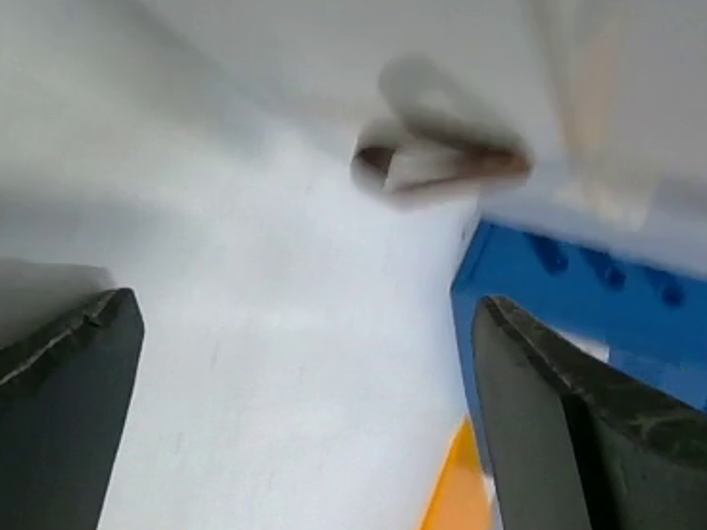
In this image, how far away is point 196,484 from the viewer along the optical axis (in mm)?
200

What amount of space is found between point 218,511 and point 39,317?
4.10 inches

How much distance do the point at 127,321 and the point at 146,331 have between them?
16 mm

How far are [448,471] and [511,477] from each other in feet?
1.23

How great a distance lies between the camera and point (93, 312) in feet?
0.43

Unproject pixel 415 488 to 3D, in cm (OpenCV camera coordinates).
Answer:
(3.4, 12.3, 42.5)

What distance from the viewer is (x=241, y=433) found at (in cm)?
21.5

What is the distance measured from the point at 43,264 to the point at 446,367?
30.8cm

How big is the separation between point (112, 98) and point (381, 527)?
29.7 cm

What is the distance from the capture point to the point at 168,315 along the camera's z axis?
16.7 cm

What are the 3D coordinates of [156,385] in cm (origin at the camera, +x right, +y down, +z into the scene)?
(-4.5, 2.7, 17.1)

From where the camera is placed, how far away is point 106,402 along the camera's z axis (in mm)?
134

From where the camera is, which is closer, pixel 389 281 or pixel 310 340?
pixel 310 340

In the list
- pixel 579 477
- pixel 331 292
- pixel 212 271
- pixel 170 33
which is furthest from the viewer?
pixel 331 292

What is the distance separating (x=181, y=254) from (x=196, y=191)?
0.01 meters

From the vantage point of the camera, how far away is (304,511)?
27.7 cm

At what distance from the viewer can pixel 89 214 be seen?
0.14m

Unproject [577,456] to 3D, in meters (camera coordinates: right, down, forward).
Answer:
(0.026, 0.022, 0.088)

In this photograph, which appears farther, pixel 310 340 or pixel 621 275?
pixel 621 275

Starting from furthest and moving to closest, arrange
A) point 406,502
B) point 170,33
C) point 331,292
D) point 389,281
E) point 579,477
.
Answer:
point 406,502 > point 389,281 > point 331,292 > point 170,33 > point 579,477

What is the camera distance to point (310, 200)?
0.21 metres

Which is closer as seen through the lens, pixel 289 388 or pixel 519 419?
pixel 519 419

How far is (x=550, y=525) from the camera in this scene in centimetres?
10.0
